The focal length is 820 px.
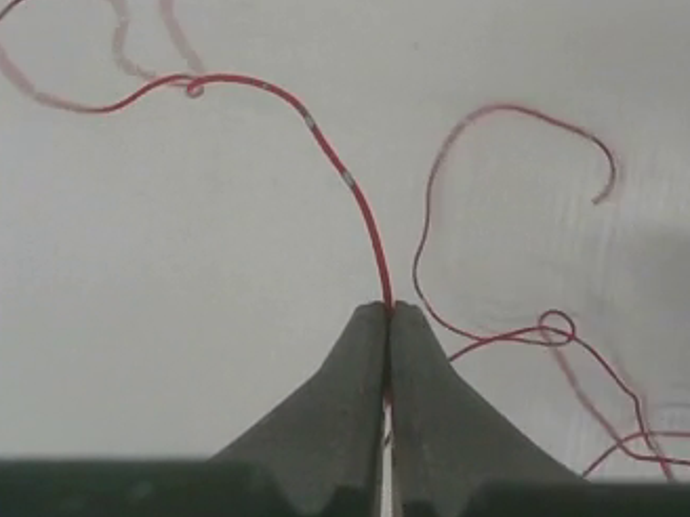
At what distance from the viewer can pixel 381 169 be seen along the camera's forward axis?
339 mm

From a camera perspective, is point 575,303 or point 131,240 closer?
point 575,303

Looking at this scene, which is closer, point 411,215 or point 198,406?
point 411,215

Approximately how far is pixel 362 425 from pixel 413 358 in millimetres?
25

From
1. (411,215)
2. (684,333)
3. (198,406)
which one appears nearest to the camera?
(684,333)

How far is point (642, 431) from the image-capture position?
0.295 meters

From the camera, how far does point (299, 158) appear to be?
357mm

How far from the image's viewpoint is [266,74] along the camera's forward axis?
0.363m

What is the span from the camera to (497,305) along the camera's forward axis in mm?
319

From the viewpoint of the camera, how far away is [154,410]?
0.404 m

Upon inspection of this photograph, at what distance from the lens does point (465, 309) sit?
32.5cm

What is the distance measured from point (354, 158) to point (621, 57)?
0.115 meters

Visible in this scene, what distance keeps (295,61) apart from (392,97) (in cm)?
5.0

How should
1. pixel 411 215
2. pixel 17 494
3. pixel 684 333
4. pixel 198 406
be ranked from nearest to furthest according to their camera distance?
pixel 17 494, pixel 684 333, pixel 411 215, pixel 198 406

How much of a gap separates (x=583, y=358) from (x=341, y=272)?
0.107m

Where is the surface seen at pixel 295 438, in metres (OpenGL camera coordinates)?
(-0.005, -0.019, -0.087)

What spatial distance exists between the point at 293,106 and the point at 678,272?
0.173m

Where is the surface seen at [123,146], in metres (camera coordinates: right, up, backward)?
(-0.108, 0.055, -0.404)

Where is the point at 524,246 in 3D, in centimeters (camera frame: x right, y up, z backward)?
(6.9, 0.5, -31.2)

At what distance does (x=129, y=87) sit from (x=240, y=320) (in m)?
0.127

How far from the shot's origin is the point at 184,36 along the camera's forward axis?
383mm

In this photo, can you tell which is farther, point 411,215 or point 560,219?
point 411,215

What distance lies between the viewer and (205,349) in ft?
1.271
